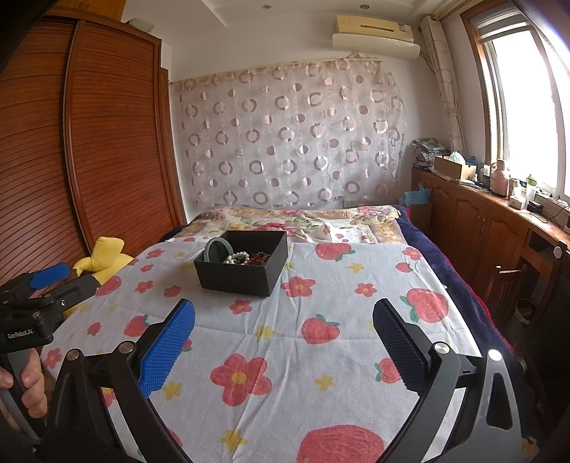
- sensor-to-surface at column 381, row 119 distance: 1731 millimeters
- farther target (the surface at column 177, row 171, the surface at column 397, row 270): the surface at column 177, row 171
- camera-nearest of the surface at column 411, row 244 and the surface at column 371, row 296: the surface at column 371, row 296
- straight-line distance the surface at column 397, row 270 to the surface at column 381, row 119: 1979 millimeters
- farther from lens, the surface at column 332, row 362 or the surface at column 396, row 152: the surface at column 396, row 152
